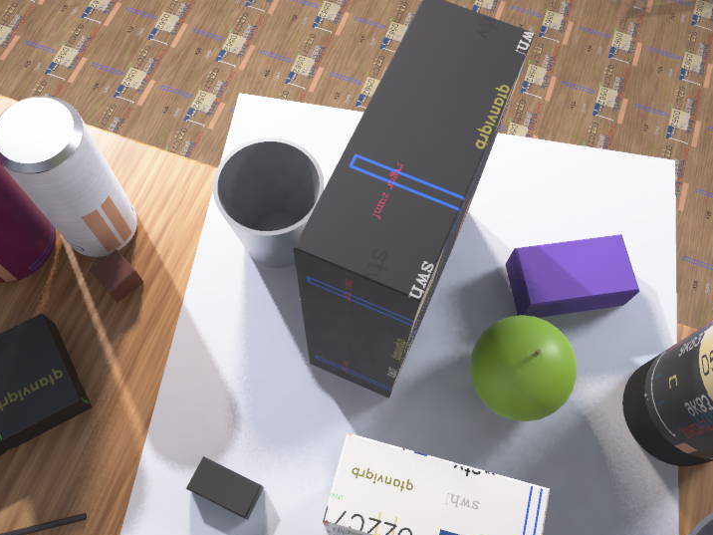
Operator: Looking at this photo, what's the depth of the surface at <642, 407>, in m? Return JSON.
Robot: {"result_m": 0.474}
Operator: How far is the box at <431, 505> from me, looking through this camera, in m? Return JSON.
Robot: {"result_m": 0.304}
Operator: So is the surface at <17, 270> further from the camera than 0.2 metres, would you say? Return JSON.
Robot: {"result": true}
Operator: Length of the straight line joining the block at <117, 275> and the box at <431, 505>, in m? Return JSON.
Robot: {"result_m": 0.302}
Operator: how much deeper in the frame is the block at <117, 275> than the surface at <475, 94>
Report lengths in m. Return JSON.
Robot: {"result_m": 0.156}
